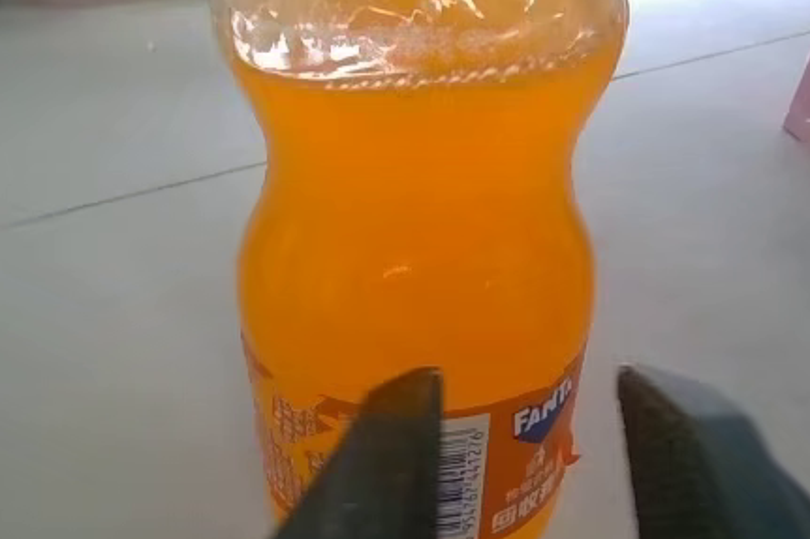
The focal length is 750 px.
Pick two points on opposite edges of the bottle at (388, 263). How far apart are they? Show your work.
Physical size: about 6.1 cm
Edge pixels: (239, 263), (591, 263)
Size in pixels = 591 - 239 = 352 px
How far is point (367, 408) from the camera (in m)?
0.093
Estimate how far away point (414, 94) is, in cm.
9.5
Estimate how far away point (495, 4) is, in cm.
9.8
